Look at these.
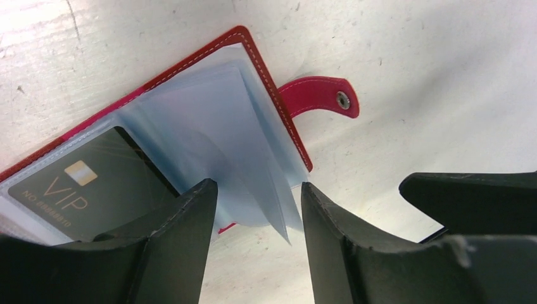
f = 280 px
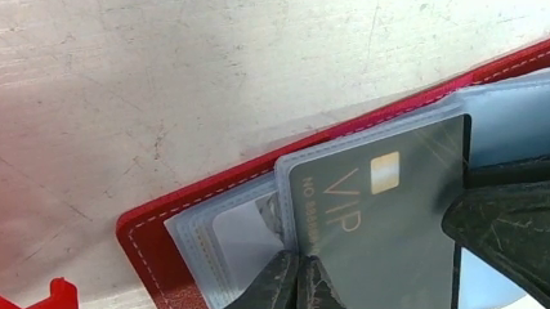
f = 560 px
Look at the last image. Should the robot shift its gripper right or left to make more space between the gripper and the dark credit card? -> Left
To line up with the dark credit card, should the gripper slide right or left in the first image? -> Left
